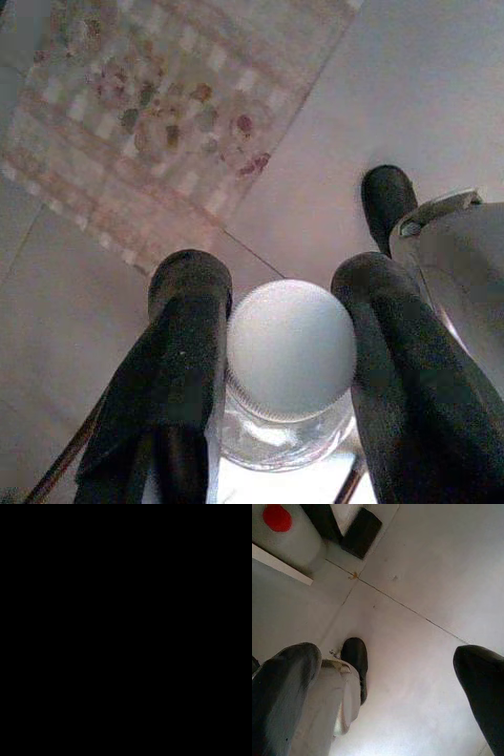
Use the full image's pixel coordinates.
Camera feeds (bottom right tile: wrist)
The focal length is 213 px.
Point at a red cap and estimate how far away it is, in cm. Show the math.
Location: (277, 517)
Opposite edges: (263, 518), (291, 518)
Apparent size = 291 - 263 = 28 px
True size ≈ 4.8 cm
Depth = focal length × true size / apparent size = 213 × 4.8 / 28 = 36.5 cm
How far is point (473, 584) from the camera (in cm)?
60.1
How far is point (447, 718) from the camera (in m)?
0.631
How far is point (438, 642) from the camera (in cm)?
61.9
